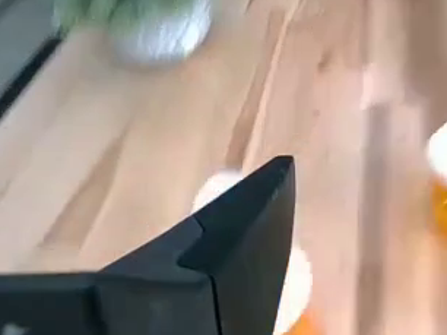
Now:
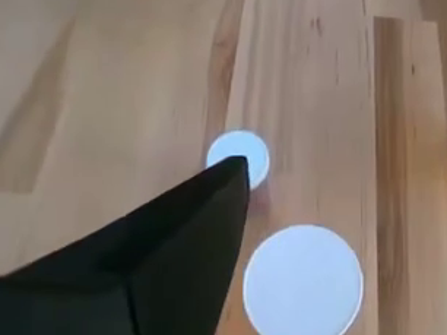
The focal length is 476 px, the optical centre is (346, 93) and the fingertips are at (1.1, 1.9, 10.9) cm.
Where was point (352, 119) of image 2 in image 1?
[341, 185]
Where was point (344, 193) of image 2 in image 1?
[327, 245]
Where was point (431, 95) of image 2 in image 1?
[412, 163]
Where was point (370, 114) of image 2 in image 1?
[357, 181]
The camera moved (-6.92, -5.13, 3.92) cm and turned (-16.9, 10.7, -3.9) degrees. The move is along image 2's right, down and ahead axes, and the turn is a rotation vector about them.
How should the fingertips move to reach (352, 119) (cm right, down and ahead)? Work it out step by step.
Match in image 1: (341, 185)
Lens distortion: small
Without the rotation = (341, 185) rotated by (16.9, -10.7, 3.9) degrees = (249, 40)
Disparity in x = 249 - 352 = -103 px
Pixels from centre = 249 - 346 = -97 px
Depth = (focal length * move right - pixels from centre * move ahead) / disparity = (476 * (-6.92) - (-97) * 3.92) / (-103) = (-3293.92 - (-380.24)) / (-103) = -2913.68 / (-103) = 28.3 cm
Right of the camera = (x - centre x) * depth / focal length = (352 - 346) * 28.3 / 476 = 0.4 cm
Down from the camera = (y - centre y) * depth / focal length = (119 - 93) * 28.3 / 476 = 1.5 cm
From the fingertips = (right, down, depth) - fingertips = (0.4, 1.5, 28.3) - (1.1, 1.9, 10.9) = (-0.7, -0.4, 17.4) cm
Would the fingertips close on that exact spot? no
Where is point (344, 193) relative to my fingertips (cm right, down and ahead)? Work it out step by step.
Match in image 1: (327, 245)
Lens distortion: small
Without the rotation = (327, 245) rotated by (16.9, -10.7, 3.9) degrees = (233, 97)
Disparity in x = 233 - 344 = -111 px
Pixels from centre = 233 - 346 = -113 px
Depth = (focal length * move right - pixels from centre * move ahead) / disparity = (476 * (-6.92) - (-113) * 3.92) / (-111) = (-3293.92 - (-442.96)) / (-111) = -2850.96 / (-111) = 25.7 cm
Right of the camera = (x - centre x) * depth / focal length = (344 - 346) * 25.7 / 476 = -0.1 cm
Down from the camera = (y - centre y) * depth / focal length = (193 - 93) * 25.7 / 476 = 5.4 cm
From the fingertips = (right, down, depth) - fingertips = (-0.1, 5.4, 25.7) - (1.1, 1.9, 10.9) = (-1.2, 3.5, 14.8) cm
Would the fingertips close on that exact spot? no
